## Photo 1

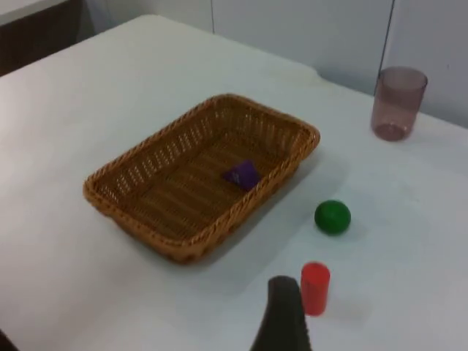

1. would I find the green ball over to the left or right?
Right.
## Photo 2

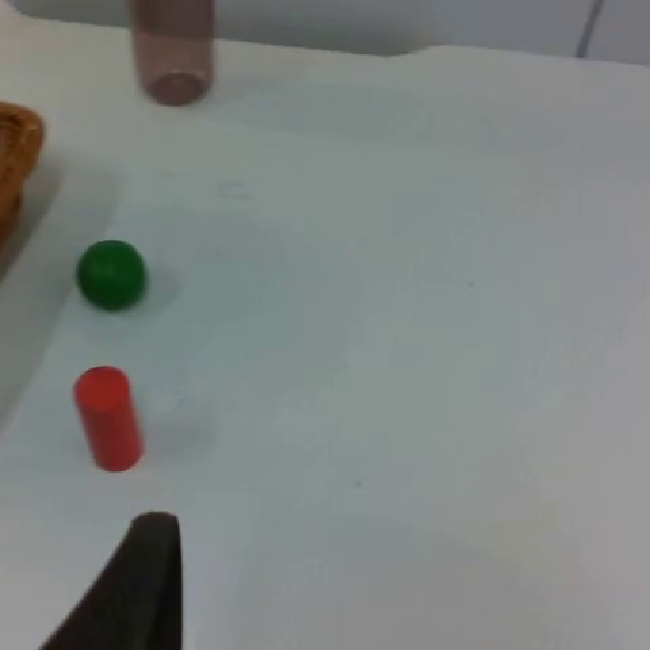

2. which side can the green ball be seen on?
Left.
